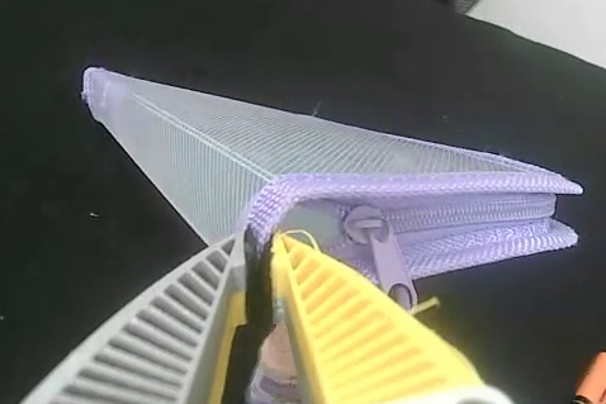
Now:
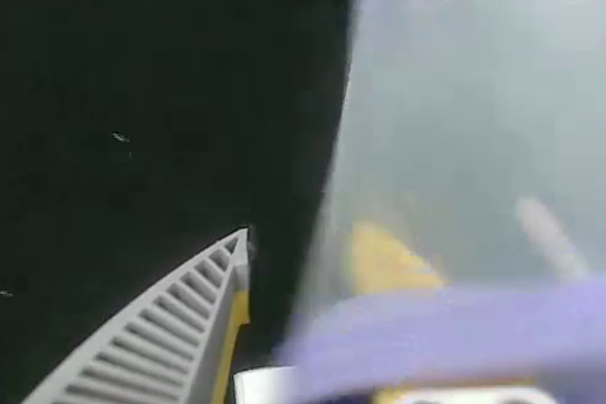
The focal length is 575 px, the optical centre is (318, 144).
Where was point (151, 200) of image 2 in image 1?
[103, 259]
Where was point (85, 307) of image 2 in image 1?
[46, 332]
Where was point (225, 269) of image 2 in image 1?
on the gripper
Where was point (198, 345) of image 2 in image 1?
on the gripper
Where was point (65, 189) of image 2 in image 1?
[42, 245]
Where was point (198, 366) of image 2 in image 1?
on the gripper
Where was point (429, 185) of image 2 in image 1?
hidden
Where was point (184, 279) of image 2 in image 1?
on the gripper
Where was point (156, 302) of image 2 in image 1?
on the gripper
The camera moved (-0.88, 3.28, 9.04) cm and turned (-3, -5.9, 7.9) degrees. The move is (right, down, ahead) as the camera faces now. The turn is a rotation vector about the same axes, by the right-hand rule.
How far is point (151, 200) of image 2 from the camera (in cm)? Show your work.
In image 1: (103, 259)
Lens distortion: small
With the camera's turn undone = (103, 259) rotated by (3, 5.9, -7.9) degrees = (185, 248)
Disparity in y = 248 - 200 = 48 px
Pixels from centre = 248 - 144 = 104 px
Depth = (focal length * move down - pixels from centre * move ahead) / disparity = (575 * 3.28 - 104 * 9.04) / 48 = (1886 - 940.16) / 48 = 945.84 / 48 = 19.7 cm
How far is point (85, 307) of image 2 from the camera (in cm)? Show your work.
In image 1: (46, 332)
Lens distortion: small
With the camera's turn undone = (46, 332) rotated by (3, 5.9, -7.9) degrees = (143, 322)
Disparity in x = 143 - 85 = 58 px
Pixels from centre = 143 - 318 = -175 px
Depth = (focal length * move right - pixels from centre * move ahead) / disparity = (575 * (-0.88) - (-175) * 9.04) / 58 = (-506 - (-1582)) / 58 = 1076 / 58 = 18.6 cm
